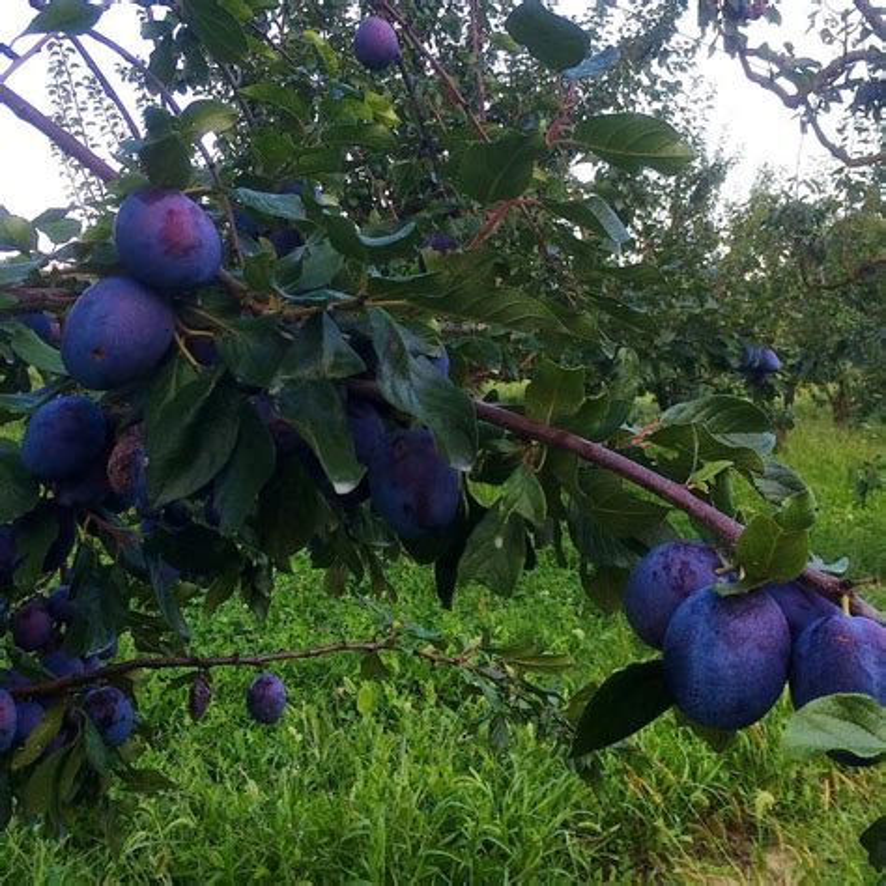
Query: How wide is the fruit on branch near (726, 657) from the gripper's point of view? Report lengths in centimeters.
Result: 4.5 cm.
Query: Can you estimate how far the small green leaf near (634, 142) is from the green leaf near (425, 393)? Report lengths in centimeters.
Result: 16.9 cm.
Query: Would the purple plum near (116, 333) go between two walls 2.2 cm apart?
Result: No.
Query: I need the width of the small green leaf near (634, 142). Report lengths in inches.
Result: 1.0 in.
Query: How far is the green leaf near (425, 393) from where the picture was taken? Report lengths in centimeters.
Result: 64.0 cm.
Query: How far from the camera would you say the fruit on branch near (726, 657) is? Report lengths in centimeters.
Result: 56.7 cm.
